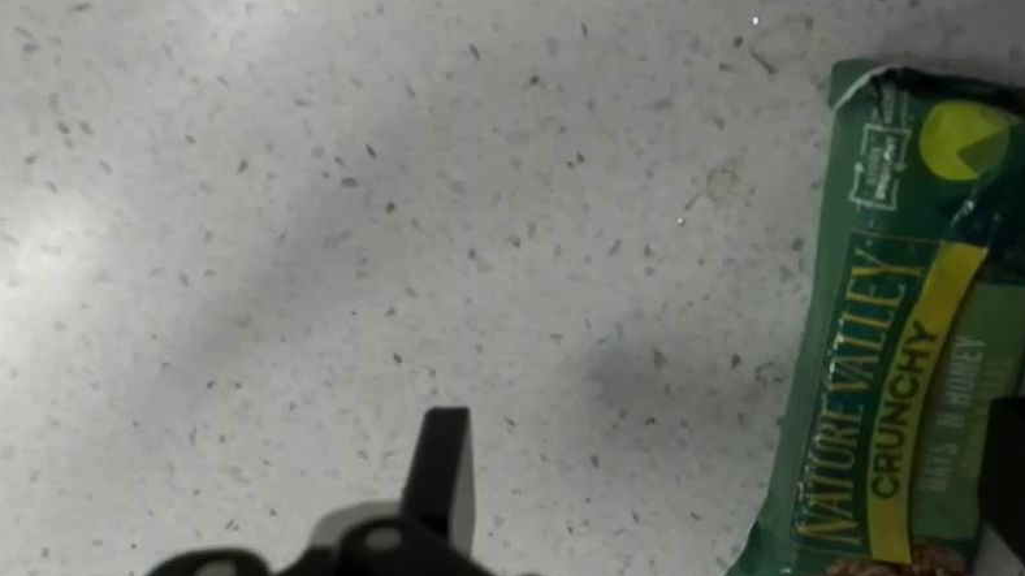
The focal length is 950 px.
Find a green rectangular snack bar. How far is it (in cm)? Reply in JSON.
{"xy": [959, 151], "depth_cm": 15.8}
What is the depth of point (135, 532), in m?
0.240
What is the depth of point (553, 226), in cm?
19.8
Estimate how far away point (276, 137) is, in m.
0.199
